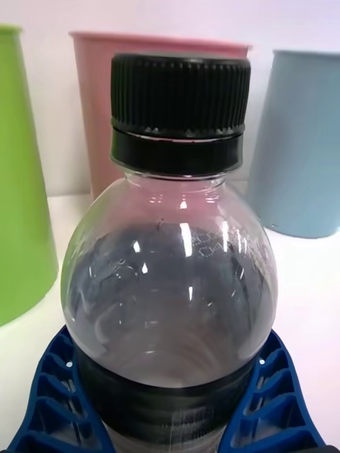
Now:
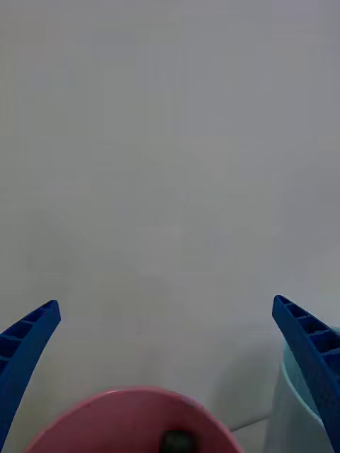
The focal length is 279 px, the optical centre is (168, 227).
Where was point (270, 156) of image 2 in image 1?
out of view
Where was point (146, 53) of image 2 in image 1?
out of view
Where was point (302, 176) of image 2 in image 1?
out of view
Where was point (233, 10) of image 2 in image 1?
out of view
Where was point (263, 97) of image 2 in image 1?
out of view
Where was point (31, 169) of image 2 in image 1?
out of view
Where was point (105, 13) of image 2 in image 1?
out of view
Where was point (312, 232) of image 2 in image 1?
out of view
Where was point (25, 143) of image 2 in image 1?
out of view
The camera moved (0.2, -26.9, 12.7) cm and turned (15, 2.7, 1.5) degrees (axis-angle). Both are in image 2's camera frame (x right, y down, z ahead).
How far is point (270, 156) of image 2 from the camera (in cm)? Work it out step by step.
Match in image 1: out of view, so can't triangulate
Depth ≈ 30.0 cm
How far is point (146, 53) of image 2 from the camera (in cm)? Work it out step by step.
Match in image 1: out of view, so can't triangulate
Depth ≈ 25.0 cm
